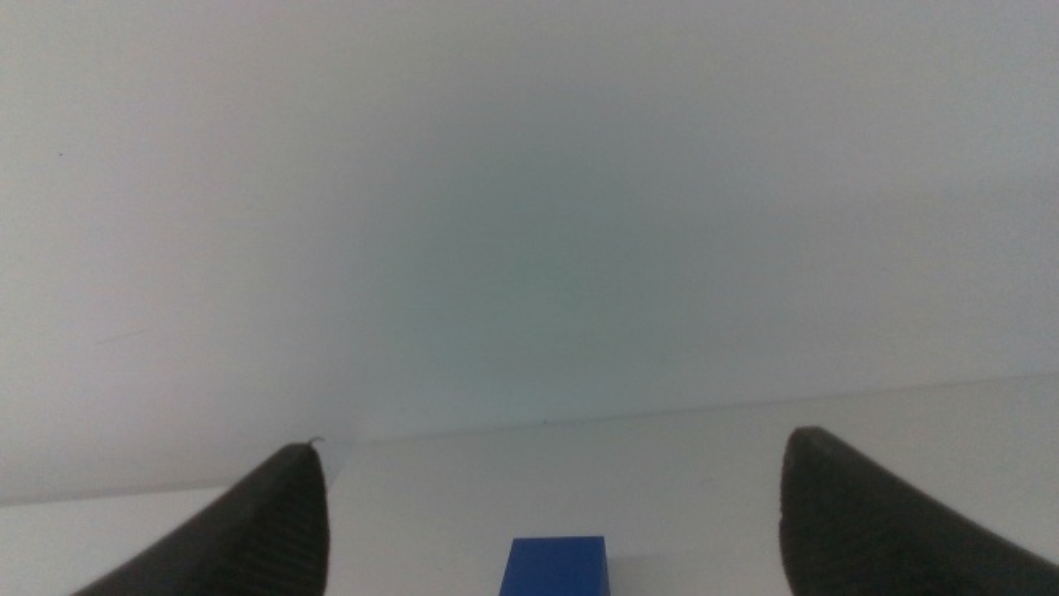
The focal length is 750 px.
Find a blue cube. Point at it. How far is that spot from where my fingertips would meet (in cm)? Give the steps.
Where the fingertips would meet: pixel (553, 493), depth ≈ 11.9 cm
Blue cube: pixel (556, 568), depth ≈ 38.2 cm
Forward = object depth − fingertip depth = 38.2 − 11.9 = 26.3 cm
Right of the fingertips ≈ 1.0 cm
Down from the fingertips ≈ 10.6 cm
Distance = √(forward² + right² + down²) = √(26.3² + 1.0² + 10.6²) = 28.4 cm
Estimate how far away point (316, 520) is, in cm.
11.5
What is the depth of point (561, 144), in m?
0.583
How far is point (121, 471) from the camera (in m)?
0.688
